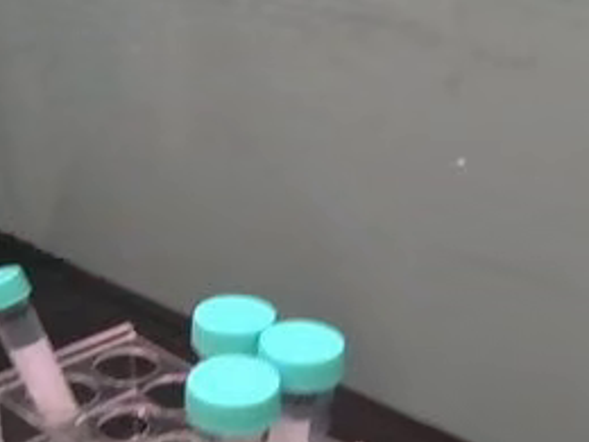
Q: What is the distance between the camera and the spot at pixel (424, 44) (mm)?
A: The depth is 757 millimetres.
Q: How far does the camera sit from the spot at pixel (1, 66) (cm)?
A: About 115.2 centimetres.
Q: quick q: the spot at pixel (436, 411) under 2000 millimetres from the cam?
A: Yes.
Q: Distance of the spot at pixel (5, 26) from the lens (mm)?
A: The spot at pixel (5, 26) sits about 1119 millimetres away.
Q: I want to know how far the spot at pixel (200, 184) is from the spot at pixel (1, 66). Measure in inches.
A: 13.1 inches or so.
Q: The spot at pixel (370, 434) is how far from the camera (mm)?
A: Roughly 501 millimetres.
